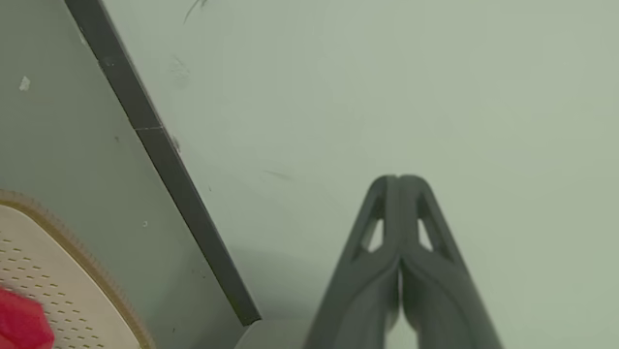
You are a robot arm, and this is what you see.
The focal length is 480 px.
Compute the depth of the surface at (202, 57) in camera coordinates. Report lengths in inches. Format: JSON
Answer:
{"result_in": 23.6}
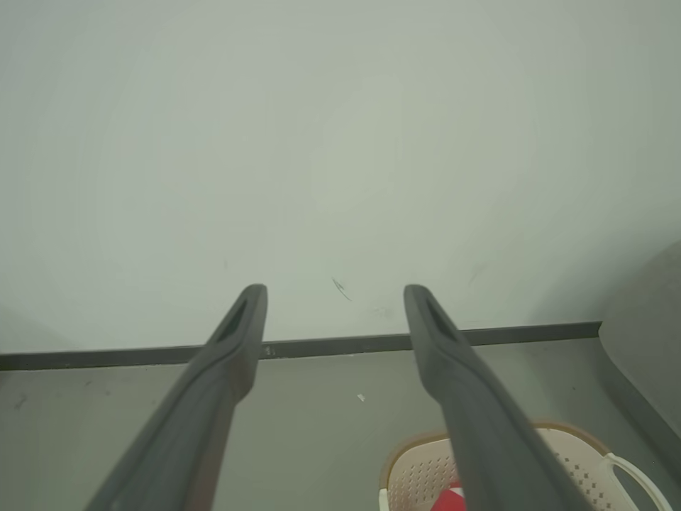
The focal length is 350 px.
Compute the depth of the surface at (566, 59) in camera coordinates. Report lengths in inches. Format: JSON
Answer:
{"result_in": 17.3}
